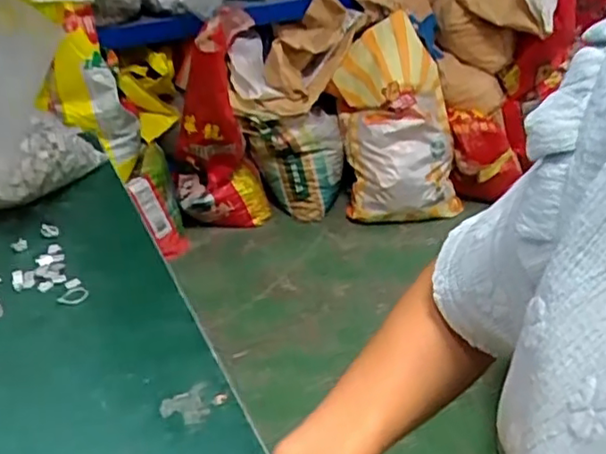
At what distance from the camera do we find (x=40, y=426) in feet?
1.432

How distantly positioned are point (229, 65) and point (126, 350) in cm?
136.4

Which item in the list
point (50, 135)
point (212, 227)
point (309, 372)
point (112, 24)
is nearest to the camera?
point (50, 135)

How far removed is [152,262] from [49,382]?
0.149 metres

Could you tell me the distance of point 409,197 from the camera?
1859 mm

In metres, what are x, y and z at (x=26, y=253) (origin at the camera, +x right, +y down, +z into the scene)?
(-0.260, 0.025, 0.589)

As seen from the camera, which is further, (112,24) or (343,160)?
(343,160)

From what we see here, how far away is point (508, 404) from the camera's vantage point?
285 millimetres

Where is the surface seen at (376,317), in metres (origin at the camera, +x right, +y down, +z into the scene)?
(0.184, 0.227, 1.578)

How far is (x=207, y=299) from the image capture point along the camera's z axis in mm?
1612

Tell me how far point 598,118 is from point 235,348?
130.8cm

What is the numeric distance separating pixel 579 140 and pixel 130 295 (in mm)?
397

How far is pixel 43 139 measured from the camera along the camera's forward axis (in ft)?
2.123

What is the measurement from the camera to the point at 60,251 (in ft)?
1.947

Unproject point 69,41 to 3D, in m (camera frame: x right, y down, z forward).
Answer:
(-0.546, -0.434, 1.462)

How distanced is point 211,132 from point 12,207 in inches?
43.01

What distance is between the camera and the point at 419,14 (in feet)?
5.980

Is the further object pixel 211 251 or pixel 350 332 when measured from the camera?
pixel 211 251

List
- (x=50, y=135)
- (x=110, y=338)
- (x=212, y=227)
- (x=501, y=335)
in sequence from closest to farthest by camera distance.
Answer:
1. (x=501, y=335)
2. (x=110, y=338)
3. (x=50, y=135)
4. (x=212, y=227)

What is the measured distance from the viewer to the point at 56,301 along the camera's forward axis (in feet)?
1.770

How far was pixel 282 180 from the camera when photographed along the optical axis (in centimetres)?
187.2

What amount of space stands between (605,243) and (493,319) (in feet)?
0.413

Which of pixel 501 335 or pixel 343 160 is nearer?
pixel 501 335
